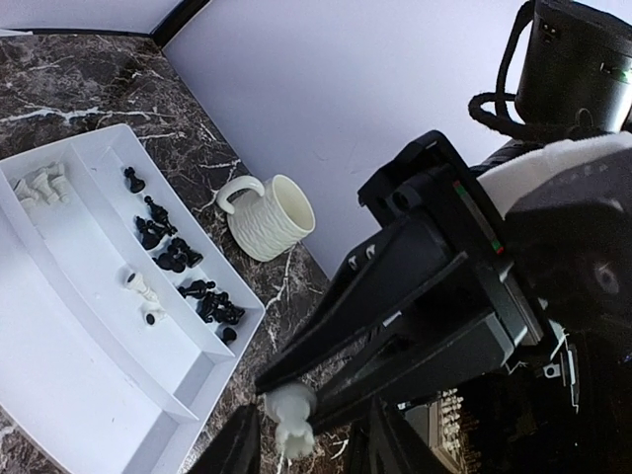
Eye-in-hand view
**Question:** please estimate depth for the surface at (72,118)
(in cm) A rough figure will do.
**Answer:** 30 centimeters

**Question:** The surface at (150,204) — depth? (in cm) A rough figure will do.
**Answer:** 34 centimeters

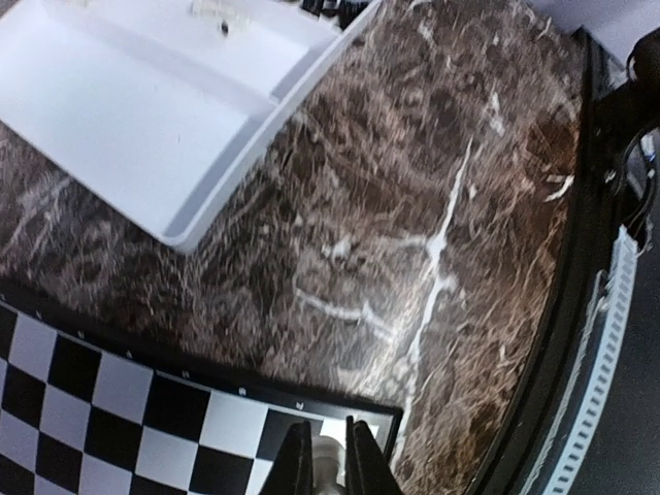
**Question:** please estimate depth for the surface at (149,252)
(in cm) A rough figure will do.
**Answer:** 19 centimeters

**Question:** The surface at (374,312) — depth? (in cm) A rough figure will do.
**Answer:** 21 centimeters

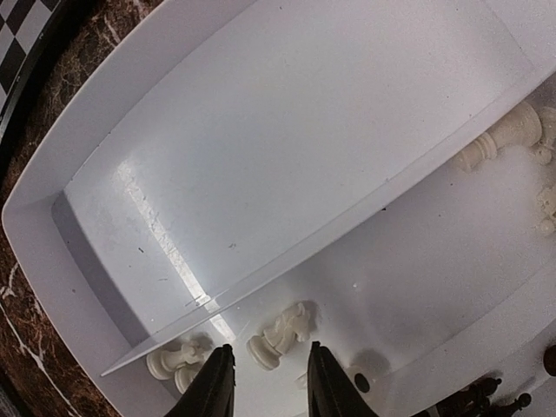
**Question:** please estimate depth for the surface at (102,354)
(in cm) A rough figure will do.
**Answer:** 13 centimeters

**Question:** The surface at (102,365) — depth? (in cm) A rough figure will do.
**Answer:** 12 centimeters

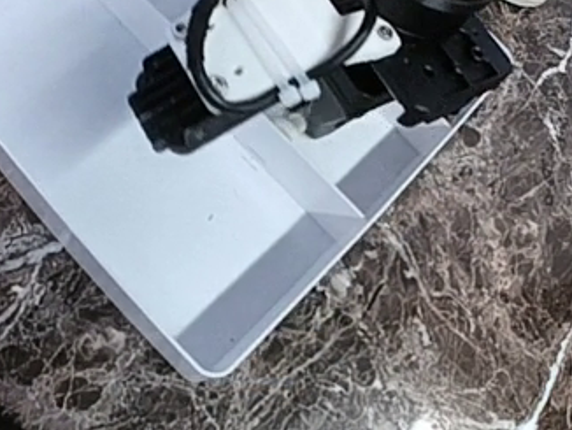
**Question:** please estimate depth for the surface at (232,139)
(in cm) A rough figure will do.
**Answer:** 30 centimeters

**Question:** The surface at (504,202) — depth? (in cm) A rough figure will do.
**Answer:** 34 centimeters

